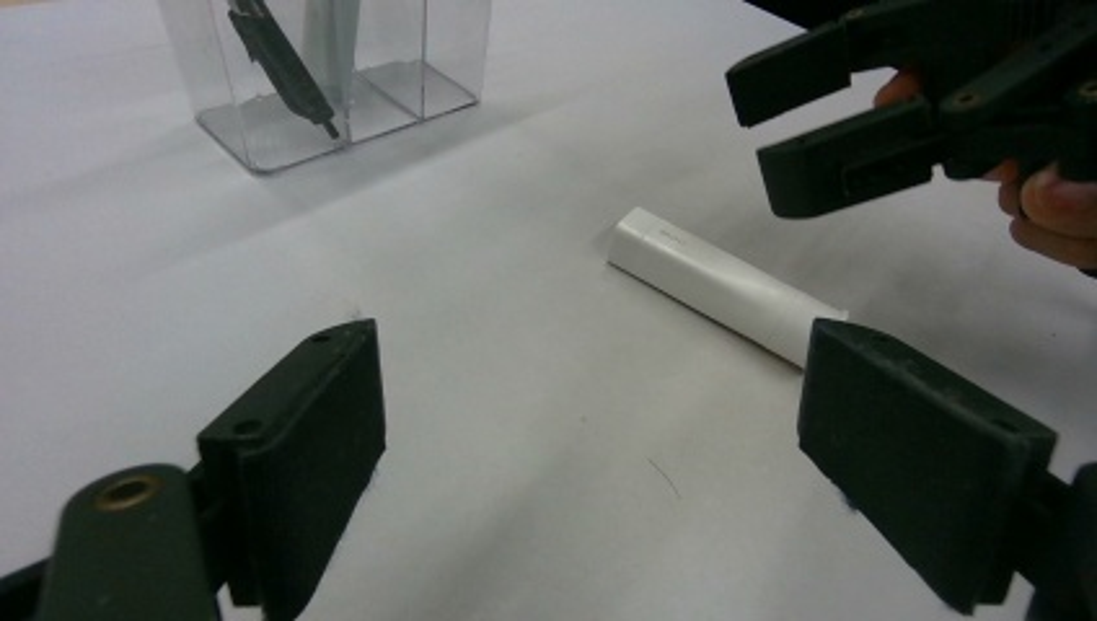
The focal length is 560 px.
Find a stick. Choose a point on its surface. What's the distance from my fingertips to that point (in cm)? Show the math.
Where the fingertips would meet: pixel (596, 348), depth ≈ 11.4 cm
Stick: pixel (723, 285), depth ≈ 20.6 cm
Ahead = object depth - fingertip depth = 20.6 - 11.4 = 9.2 cm
Right of the fingertips ≈ 5.4 cm
Down from the fingertips ≈ -1.7 cm
Distance = √(ahead² + right² + down²) = √(9.2² + 5.4² + (-1.7)²) = 10.8 cm
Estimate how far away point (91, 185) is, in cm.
21.1
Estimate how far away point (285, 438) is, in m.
0.066
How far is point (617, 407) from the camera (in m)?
0.185
